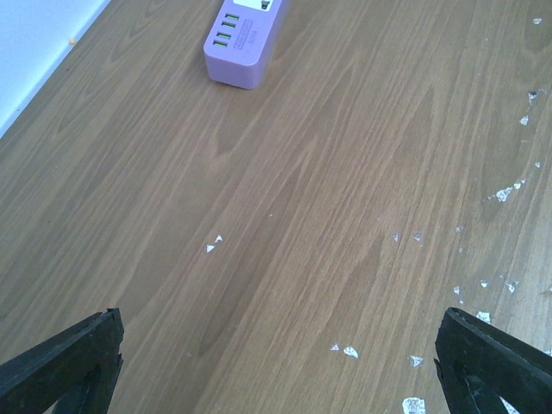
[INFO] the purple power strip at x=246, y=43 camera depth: 0.29 m
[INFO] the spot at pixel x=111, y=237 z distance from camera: 0.27 m
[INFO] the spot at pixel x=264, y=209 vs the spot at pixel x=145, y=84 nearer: the spot at pixel x=264, y=209
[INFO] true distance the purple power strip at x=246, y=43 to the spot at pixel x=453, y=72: 0.18 m
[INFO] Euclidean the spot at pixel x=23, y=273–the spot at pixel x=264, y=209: 0.21 m
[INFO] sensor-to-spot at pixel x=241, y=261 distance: 0.25 m
